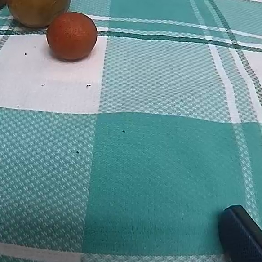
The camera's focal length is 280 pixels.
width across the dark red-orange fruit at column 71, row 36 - 3 cm
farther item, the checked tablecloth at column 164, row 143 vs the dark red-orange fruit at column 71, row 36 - the dark red-orange fruit
